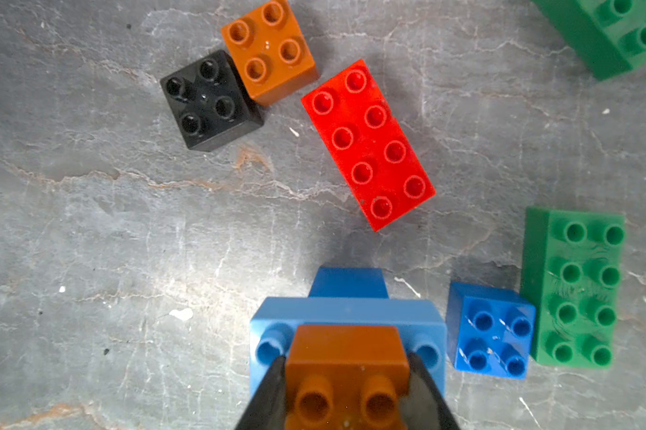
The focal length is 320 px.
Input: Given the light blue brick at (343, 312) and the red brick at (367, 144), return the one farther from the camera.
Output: red brick
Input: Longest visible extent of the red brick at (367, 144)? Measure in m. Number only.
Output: 0.063
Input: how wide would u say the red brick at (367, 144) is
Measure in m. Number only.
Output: 0.031
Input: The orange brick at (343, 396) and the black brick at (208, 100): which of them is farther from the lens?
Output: black brick
